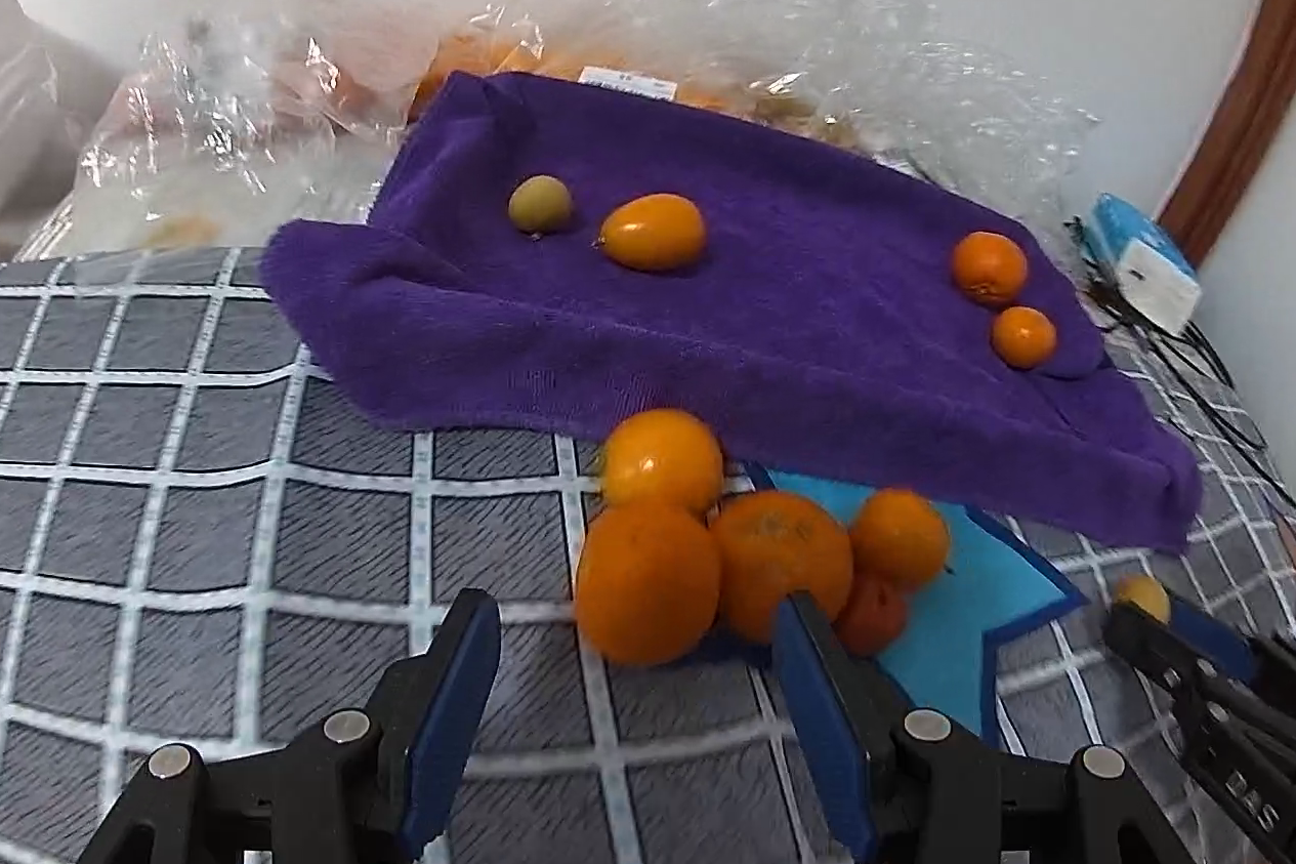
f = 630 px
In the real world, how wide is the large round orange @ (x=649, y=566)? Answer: 3.3 cm
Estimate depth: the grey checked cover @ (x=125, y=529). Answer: 13.5 cm
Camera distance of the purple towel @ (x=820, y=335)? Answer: 24.8 cm
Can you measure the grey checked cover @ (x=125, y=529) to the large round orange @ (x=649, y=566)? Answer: 14.8 cm
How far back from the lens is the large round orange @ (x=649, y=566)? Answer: 13.6 cm
